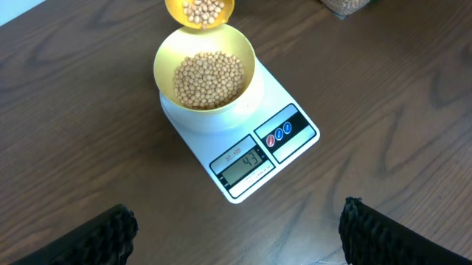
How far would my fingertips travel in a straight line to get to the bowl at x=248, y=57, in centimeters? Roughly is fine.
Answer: 23 cm from the fingertips.
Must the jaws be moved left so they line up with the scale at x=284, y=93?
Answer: No.
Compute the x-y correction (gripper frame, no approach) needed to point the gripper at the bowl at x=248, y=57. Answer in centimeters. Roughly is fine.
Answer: Move 1 cm right and 3 cm up.
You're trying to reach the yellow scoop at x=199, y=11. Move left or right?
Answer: Left, that's it.
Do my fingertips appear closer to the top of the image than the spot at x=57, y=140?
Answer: No.
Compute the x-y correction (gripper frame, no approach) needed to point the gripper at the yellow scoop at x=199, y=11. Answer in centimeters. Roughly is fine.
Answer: Go 4 cm left and 8 cm up.
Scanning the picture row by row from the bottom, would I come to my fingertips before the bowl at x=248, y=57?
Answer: Yes.
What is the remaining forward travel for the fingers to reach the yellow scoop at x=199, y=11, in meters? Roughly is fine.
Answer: 0.20 m along the approach axis.
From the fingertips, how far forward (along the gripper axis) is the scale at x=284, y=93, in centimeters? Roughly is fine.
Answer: I'd say 25 cm.
